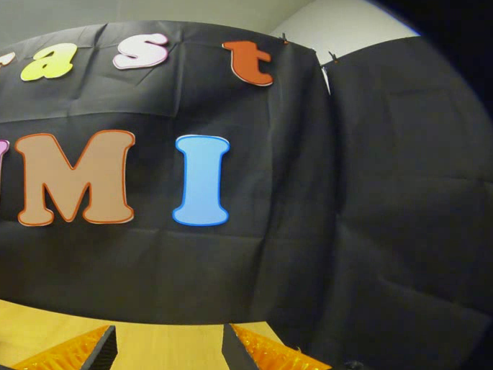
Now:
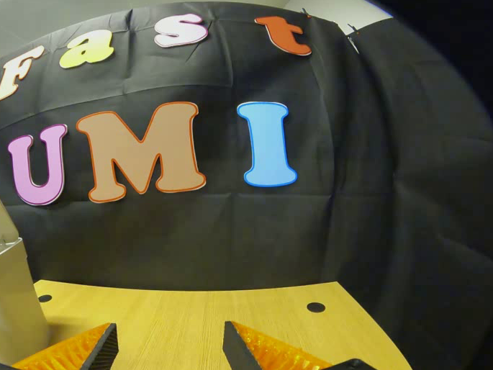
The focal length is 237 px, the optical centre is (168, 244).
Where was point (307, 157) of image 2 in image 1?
[243, 197]
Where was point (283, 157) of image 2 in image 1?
[216, 196]
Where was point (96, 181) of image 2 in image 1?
[26, 204]
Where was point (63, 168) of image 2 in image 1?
[0, 185]
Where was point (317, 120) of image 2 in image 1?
[260, 157]
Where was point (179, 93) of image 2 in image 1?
[120, 120]
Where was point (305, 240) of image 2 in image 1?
[231, 280]
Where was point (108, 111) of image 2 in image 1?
[47, 133]
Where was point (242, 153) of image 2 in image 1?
[174, 189]
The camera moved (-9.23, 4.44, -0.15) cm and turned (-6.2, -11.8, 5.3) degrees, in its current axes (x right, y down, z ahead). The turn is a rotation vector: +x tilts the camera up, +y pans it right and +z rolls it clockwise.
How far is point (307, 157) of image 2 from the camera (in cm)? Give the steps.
Same point in image 1: (243, 197)
Lens distortion: too large to triangulate
Depth ≈ 58.5 cm
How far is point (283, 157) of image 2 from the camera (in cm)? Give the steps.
Same point in image 1: (216, 196)
Lens distortion: too large to triangulate
Depth ≈ 60.2 cm
